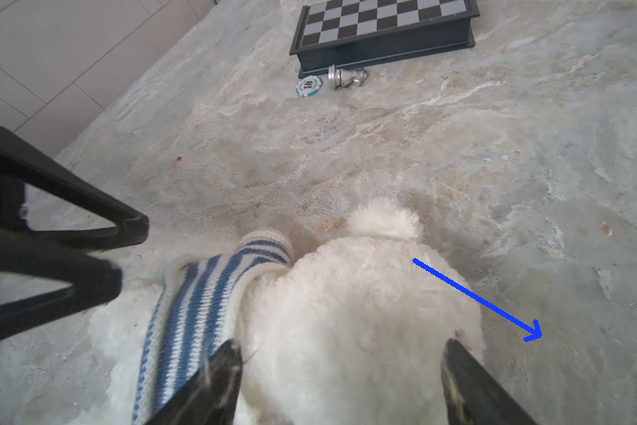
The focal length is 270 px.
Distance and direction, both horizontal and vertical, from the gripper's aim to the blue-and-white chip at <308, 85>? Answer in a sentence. The offset is 3.5 centimeters left and 4.3 centimeters up.
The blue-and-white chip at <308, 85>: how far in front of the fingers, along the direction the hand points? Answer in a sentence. I'd say 37.3 centimeters.
